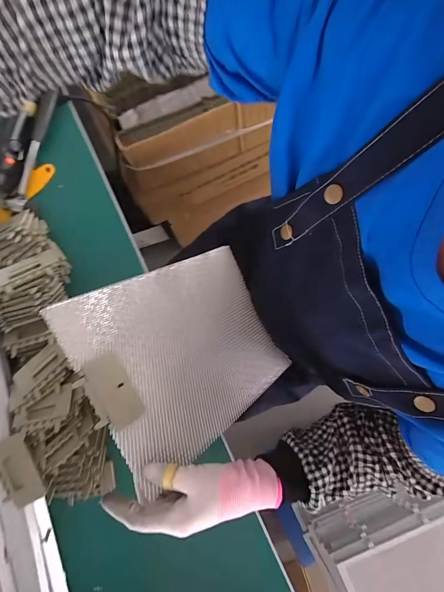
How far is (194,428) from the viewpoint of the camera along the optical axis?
401 mm

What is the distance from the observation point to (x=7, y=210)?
464 millimetres

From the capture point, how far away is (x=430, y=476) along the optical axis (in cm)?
34.5

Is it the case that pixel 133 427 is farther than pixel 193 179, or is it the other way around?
pixel 193 179

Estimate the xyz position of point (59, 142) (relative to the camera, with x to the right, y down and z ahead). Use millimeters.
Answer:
(-259, -245, 497)

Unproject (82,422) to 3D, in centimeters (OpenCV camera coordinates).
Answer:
(-18.2, 16.6, 40.6)

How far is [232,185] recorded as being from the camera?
900 millimetres

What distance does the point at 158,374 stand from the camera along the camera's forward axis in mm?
415

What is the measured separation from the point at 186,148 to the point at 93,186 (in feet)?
0.67

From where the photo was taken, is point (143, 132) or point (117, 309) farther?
point (143, 132)

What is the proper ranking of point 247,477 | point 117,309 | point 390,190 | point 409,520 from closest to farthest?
1. point 390,190
2. point 247,477
3. point 117,309
4. point 409,520

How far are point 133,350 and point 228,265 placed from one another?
0.23 m

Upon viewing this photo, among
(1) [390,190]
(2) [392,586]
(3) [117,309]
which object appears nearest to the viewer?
(1) [390,190]

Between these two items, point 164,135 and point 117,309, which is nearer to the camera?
point 117,309

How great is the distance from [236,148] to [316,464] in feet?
2.13

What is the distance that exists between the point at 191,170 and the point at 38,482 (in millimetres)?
643

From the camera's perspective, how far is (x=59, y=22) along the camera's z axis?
0.816ft

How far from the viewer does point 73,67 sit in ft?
0.92

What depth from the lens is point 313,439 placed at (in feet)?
1.29

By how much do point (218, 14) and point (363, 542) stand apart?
2.626 feet

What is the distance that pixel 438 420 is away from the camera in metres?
0.26

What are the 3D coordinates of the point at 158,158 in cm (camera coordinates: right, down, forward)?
(-13.0, -28.1, 63.6)

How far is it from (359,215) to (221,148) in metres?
0.53
